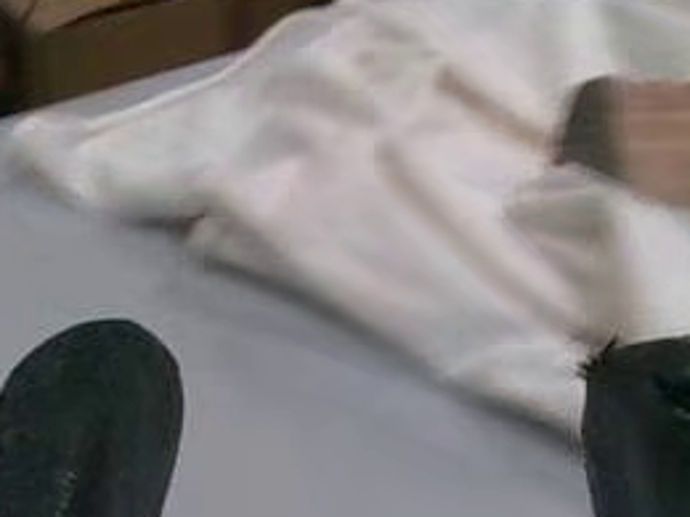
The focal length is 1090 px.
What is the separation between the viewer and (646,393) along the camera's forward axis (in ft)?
0.285

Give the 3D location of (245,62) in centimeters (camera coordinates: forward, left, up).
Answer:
(54.0, 5.1, 9.7)

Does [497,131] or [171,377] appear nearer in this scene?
[171,377]

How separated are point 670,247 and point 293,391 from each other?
0.121 m

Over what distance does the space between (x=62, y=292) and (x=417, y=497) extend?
0.547 ft

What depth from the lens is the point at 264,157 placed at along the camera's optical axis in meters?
0.430

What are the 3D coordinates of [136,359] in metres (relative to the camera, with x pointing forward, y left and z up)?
(0.092, 0.018, -0.009)

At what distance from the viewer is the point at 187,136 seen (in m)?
0.468

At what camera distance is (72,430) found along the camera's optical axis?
0.248 feet

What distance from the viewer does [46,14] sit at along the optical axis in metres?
1.161

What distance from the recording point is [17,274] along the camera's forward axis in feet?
1.321

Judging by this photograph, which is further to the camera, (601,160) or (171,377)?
(601,160)

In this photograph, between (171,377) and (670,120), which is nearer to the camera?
(171,377)

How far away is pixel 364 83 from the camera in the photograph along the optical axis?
46.9 cm

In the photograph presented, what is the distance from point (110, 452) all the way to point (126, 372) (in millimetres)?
14

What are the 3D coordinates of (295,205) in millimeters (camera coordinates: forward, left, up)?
(385, 18, 18)

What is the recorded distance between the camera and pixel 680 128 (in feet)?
1.134

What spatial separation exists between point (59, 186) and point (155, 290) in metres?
0.088

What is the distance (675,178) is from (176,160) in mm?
206

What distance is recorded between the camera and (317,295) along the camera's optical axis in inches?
14.15

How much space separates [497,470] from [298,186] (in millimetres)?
142
